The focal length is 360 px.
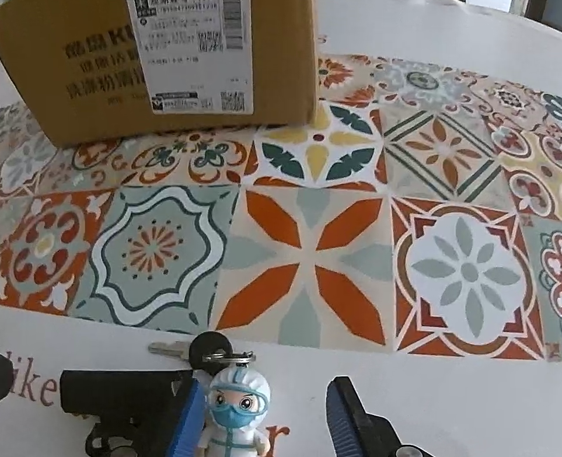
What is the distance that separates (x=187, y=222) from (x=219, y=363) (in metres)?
0.09

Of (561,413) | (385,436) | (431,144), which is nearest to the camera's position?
(385,436)

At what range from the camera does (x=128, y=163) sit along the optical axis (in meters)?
0.26

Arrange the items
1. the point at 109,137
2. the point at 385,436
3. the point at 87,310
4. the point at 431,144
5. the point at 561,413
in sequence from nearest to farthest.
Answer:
the point at 385,436
the point at 561,413
the point at 87,310
the point at 431,144
the point at 109,137

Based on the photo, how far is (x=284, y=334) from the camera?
6.66 inches

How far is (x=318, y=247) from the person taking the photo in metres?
0.20

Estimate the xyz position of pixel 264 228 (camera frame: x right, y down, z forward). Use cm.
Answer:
(-0.9, 0.0, 20.8)

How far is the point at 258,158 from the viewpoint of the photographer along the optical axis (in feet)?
0.80

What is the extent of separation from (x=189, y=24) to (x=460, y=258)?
0.688 ft

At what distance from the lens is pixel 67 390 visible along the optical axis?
5.24 inches

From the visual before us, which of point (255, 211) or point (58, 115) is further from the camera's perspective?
point (58, 115)

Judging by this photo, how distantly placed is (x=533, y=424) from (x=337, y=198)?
17.0 cm

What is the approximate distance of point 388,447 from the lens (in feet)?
0.23

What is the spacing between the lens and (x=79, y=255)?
21.1 centimetres

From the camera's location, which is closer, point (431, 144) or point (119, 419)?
point (119, 419)

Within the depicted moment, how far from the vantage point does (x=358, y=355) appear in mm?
160

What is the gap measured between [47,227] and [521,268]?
1.059ft

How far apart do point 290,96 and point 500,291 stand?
177 millimetres

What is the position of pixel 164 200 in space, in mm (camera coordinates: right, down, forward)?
(-77, -20, 230)

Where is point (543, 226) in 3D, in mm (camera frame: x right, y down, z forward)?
(176, -11, 196)

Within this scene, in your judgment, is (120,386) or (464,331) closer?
(120,386)

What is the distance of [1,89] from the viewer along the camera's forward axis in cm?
45.7
